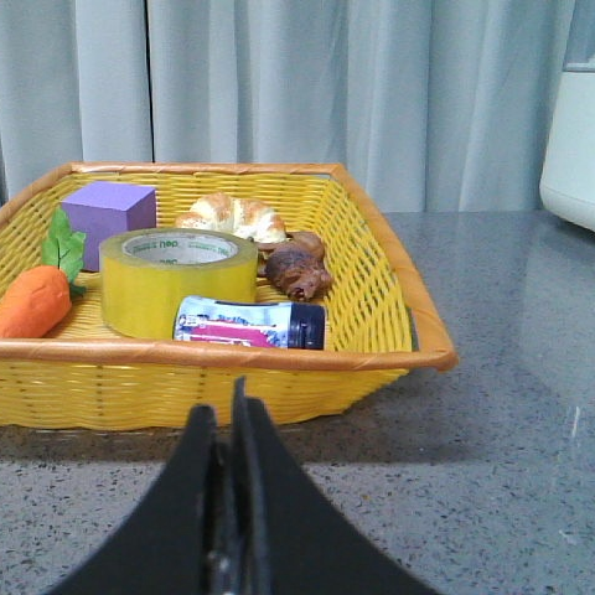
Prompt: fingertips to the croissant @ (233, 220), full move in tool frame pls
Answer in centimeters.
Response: 0.8 cm to the right, 6.0 cm down and 40.2 cm forward

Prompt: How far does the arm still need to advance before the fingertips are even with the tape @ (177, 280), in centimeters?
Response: 25.7 cm

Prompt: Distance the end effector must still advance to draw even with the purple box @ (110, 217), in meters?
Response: 0.377 m

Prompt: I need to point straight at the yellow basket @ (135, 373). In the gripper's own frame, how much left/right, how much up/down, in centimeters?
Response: 3.9 cm to the left and 5.9 cm down

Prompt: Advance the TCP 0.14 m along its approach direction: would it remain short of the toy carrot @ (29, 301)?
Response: Yes

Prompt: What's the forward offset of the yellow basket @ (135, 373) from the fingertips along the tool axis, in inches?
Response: 5.3 in

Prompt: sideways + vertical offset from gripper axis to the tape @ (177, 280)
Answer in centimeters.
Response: 2.9 cm to the left and 6.0 cm down

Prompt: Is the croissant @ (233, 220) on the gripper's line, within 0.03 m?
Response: No

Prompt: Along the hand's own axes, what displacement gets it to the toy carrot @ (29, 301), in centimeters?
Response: 12.4 cm to the left, 7.6 cm down and 25.9 cm forward

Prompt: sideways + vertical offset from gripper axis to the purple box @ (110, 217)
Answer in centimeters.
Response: 9.1 cm to the left and 5.1 cm down

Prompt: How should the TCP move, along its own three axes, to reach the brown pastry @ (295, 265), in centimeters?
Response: 5.3 cm to the right, 7.7 cm down and 33.3 cm forward

